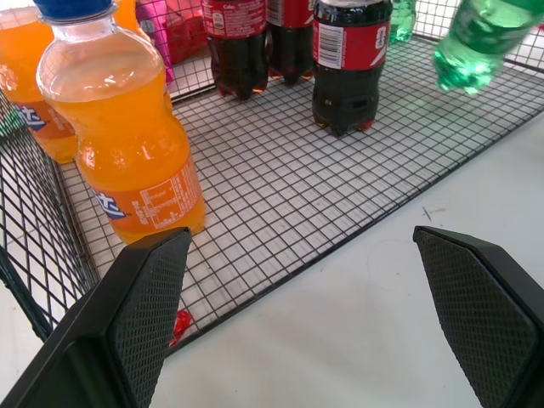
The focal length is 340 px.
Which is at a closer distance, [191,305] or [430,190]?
[191,305]

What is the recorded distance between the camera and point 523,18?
26.5 cm

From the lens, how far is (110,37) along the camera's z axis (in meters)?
0.146

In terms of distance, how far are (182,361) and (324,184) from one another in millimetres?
164

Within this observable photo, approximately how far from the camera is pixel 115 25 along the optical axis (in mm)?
148

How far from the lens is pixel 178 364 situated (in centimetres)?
17.8

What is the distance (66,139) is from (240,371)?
0.817ft

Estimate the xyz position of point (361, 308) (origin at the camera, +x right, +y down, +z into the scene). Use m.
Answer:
(0.052, 0.060, 0.194)

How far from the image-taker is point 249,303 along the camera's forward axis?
20.0cm

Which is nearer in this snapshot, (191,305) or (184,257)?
(184,257)

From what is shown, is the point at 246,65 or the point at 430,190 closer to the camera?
the point at 430,190

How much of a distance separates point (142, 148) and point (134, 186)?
23 millimetres

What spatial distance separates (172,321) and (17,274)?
0.274 feet

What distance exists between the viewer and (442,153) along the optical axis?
290 millimetres

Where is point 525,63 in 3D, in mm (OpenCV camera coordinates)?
(302, -169, 392)

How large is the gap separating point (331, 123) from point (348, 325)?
186 mm

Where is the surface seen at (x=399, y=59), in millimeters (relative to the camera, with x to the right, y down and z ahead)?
(164, -188, 427)

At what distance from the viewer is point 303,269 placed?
8.45 inches

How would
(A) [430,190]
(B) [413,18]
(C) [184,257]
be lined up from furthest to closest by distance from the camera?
(B) [413,18] > (A) [430,190] > (C) [184,257]

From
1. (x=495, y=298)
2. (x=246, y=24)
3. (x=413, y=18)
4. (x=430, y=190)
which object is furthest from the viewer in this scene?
(x=413, y=18)

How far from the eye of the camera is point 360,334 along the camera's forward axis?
0.183 metres

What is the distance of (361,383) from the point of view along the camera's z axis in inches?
6.50

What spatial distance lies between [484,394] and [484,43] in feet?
1.070
